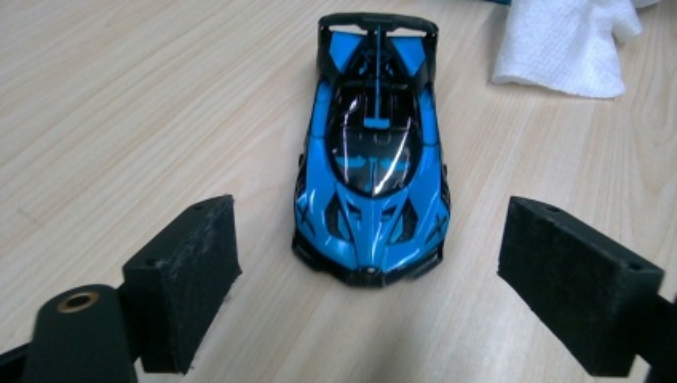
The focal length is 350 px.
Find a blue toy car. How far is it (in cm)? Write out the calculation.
Location: (372, 205)
Edges: (305, 147), (441, 152)
Size in the image = sqrt((441 - 305)^2 + (152 - 147)^2) = 136 px
True size: about 6.3 cm
Distance from the camera = focal length * true size / size in the image = 350 * 6.3 / 136 = 16.2 cm
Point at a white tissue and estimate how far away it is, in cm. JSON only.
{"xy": [558, 55], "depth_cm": 21.1}
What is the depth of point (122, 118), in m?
0.199
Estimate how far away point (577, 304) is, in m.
0.073
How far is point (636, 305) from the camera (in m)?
0.064
